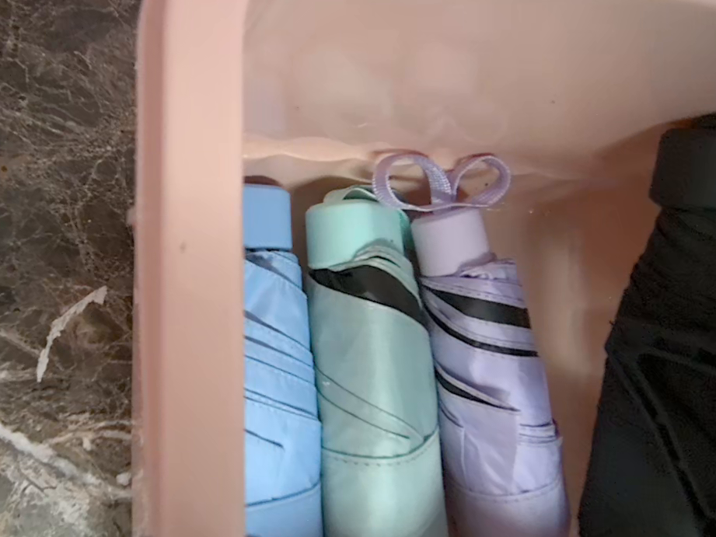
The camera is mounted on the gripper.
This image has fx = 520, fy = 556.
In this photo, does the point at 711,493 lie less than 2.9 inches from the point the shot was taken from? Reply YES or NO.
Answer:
NO
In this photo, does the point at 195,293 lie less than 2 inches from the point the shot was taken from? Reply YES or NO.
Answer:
NO
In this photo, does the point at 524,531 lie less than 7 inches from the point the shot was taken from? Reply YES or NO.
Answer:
NO
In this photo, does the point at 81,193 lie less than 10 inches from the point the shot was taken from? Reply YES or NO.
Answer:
YES
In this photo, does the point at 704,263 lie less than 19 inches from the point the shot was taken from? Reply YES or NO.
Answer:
YES
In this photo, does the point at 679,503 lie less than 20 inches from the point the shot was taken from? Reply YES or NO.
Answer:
YES
